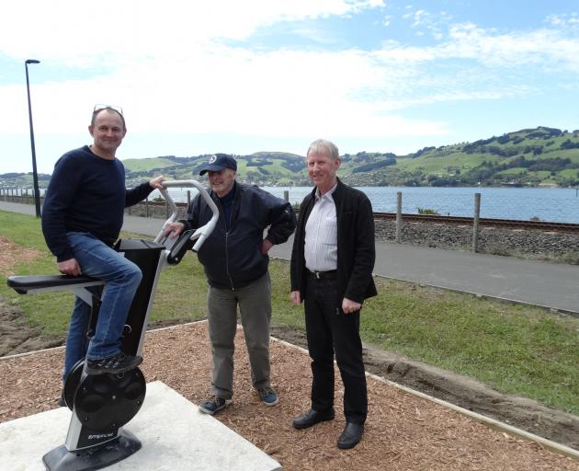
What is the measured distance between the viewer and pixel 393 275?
9.47 metres

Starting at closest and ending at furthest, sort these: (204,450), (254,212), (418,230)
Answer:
(204,450) → (254,212) → (418,230)

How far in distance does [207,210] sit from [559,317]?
5.27 meters

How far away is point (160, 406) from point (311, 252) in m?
1.58

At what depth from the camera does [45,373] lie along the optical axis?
488 centimetres

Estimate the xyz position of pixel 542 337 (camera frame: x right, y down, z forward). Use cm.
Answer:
(299, 120, 605)

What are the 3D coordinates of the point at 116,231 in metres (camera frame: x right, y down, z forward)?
(-1.07, -0.03, 3.16)

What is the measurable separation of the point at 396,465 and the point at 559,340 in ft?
11.7

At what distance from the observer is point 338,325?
3.53 meters

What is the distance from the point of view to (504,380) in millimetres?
4844

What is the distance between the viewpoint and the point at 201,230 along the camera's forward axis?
3258 millimetres

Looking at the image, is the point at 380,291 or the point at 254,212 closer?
the point at 254,212

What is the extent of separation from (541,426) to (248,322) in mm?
2387

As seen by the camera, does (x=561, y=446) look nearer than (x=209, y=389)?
Yes

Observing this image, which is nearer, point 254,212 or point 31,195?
point 254,212

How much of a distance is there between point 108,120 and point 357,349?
2.18 m

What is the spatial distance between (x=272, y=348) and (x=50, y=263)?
760 cm

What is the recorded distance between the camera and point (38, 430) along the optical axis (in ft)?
11.0

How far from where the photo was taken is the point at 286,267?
34.4 feet

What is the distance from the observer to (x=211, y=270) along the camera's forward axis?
400 cm

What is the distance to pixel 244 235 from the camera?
3.89 m

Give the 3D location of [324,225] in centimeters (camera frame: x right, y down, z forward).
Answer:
(24, -7, 350)

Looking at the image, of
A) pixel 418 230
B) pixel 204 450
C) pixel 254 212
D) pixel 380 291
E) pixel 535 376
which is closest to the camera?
pixel 204 450
